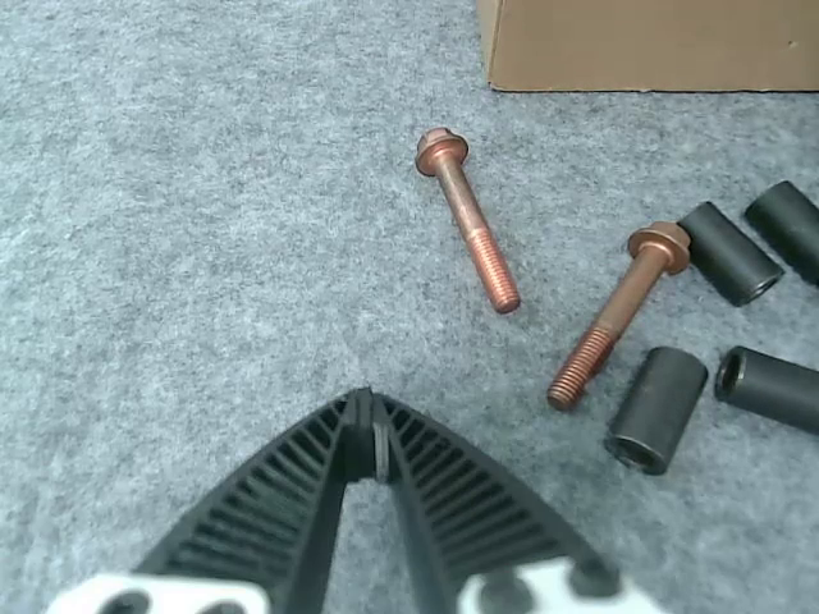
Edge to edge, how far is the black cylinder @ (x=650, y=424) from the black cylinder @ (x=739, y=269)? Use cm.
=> 3.3 cm.
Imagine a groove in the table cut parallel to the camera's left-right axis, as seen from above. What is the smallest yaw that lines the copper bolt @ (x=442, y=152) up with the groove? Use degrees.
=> 77 degrees.
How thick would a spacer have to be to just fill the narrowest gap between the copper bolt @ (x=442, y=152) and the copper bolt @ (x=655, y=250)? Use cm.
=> 2.2 cm.
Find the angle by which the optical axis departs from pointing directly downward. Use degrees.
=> 30 degrees.
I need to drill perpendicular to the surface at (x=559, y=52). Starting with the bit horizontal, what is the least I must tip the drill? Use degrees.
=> 1 degree.
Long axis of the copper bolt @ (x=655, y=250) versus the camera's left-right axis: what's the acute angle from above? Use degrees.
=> 58 degrees.
